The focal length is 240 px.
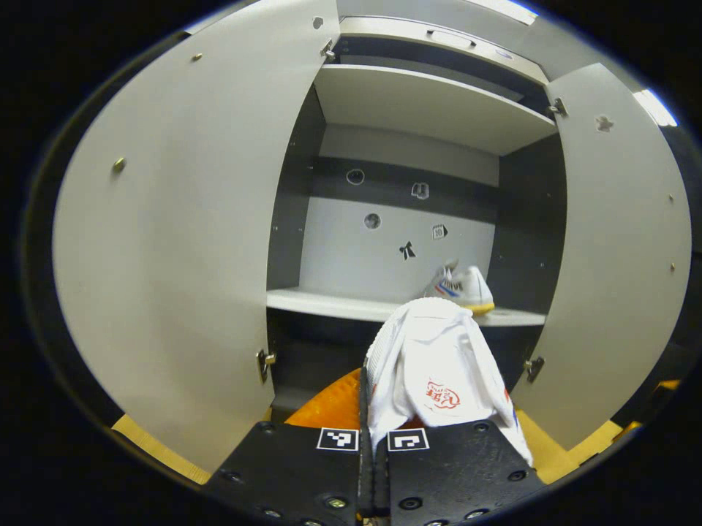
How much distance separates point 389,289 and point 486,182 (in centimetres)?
38.4

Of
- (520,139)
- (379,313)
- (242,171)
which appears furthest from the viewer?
(520,139)

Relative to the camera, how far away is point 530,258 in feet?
1.212

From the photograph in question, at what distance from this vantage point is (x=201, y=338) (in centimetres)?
16.8

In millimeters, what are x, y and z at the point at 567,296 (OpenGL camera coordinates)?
(340, -62, -248)

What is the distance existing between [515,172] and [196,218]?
61.7 cm

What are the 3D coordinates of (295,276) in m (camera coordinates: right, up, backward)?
(-0.121, -0.033, -0.499)

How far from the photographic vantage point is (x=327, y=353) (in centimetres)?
49.2

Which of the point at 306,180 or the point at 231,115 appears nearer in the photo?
the point at 231,115

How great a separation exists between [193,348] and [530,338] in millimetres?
492

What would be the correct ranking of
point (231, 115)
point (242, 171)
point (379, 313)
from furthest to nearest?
point (379, 313), point (242, 171), point (231, 115)

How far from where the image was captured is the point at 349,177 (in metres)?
0.490

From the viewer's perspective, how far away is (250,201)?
0.238 m

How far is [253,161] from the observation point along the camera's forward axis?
0.220 meters

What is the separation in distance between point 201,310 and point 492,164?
643 millimetres

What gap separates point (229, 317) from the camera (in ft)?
0.722

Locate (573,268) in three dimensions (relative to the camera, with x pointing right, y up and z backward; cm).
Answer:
(34.9, -0.9, -24.4)

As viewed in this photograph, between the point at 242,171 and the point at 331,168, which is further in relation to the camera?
the point at 331,168

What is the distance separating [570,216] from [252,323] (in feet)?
1.722

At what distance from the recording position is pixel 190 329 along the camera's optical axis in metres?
0.153

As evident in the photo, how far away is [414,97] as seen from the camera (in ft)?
1.066

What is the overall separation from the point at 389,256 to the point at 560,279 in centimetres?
36.1
